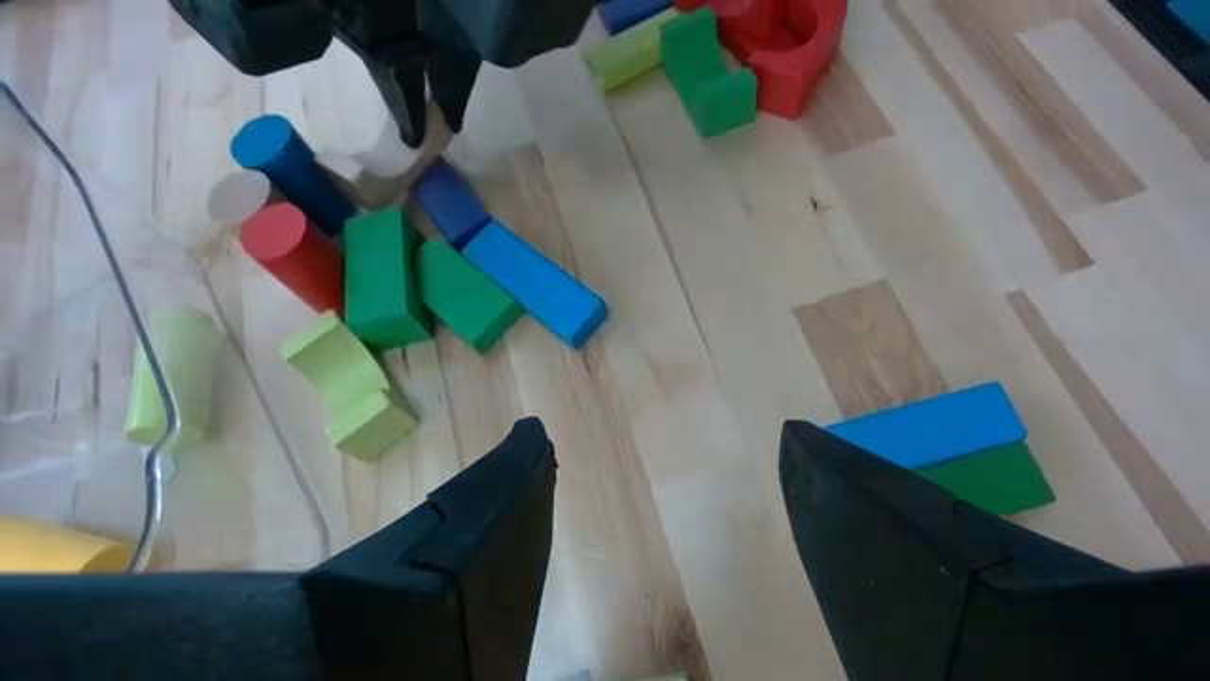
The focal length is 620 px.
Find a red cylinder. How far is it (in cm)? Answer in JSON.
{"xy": [288, 244], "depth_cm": 26.0}
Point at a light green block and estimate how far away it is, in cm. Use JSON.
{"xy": [619, 57], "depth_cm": 34.1}
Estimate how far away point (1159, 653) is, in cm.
4.0
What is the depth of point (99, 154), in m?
0.384
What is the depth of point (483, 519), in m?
0.069
